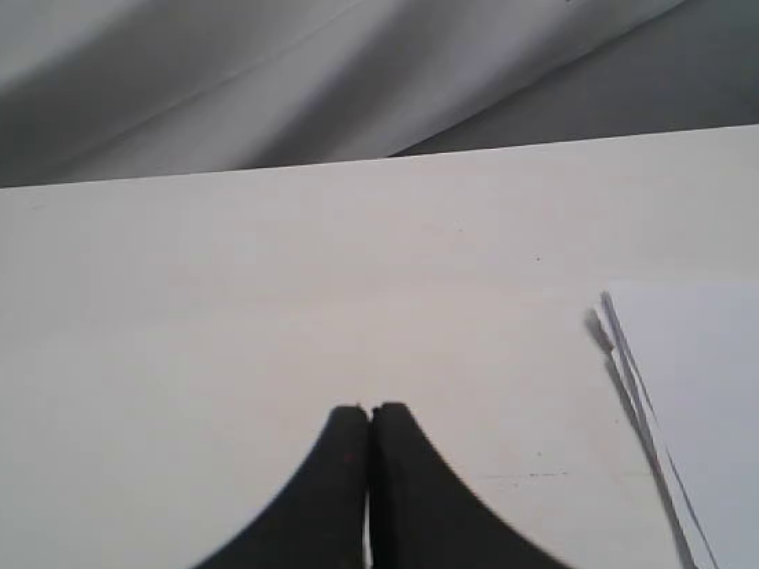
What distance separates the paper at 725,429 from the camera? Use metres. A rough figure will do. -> 0.33
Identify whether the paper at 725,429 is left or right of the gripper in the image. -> right
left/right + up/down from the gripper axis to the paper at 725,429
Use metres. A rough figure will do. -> 0.17 right and 0.10 down
